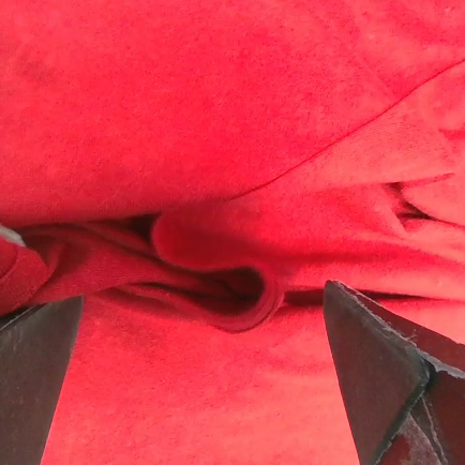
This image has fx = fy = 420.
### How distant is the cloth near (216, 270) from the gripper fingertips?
10 mm

